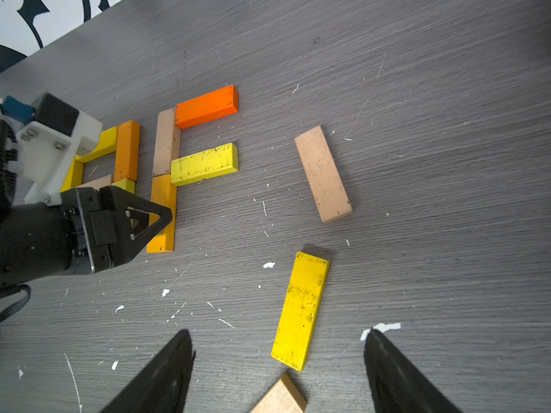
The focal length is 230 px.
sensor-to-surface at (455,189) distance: 7.4 in
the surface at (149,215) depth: 10.2 in
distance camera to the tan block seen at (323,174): 8.8 in
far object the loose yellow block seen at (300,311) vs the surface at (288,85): the surface at (288,85)
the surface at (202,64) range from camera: 13.6 in
